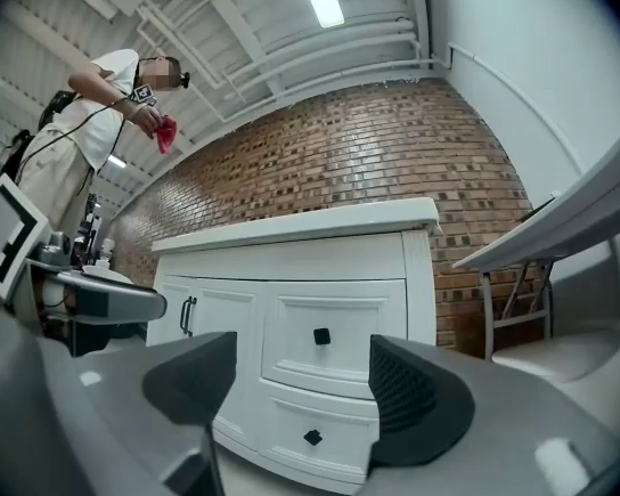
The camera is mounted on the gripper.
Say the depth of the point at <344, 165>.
91.2 centimetres, roughly.

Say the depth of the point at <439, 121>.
76.9 centimetres, roughly.

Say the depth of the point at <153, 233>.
162.0 centimetres, roughly.

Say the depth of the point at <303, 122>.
116.6 centimetres, roughly.

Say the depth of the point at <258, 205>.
106.1 centimetres, roughly.

